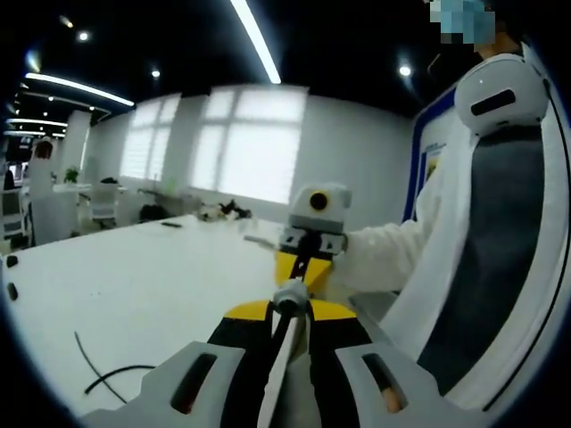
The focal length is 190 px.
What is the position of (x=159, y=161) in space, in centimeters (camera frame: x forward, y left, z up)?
(260.9, 221.3, 92.1)

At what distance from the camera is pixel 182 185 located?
2.597 metres

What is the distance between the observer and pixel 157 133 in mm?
2560

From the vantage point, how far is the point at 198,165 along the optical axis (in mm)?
2529

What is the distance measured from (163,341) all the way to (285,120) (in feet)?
8.403

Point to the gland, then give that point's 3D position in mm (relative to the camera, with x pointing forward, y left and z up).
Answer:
(290,297), at (108, -2, -50)

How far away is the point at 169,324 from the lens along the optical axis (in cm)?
37.4

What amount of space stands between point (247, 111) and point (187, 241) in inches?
83.48

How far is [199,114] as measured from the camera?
2438 mm

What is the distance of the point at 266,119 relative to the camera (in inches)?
91.91

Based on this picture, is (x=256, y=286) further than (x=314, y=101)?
No

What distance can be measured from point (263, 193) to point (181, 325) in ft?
7.091

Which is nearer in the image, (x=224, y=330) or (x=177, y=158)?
(x=224, y=330)

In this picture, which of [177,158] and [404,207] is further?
[177,158]

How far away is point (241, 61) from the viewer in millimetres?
1985

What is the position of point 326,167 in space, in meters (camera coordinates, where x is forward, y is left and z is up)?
(2.307, -0.498, 0.611)

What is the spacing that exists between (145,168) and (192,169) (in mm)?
1165

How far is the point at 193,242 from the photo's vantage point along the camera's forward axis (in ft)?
3.285
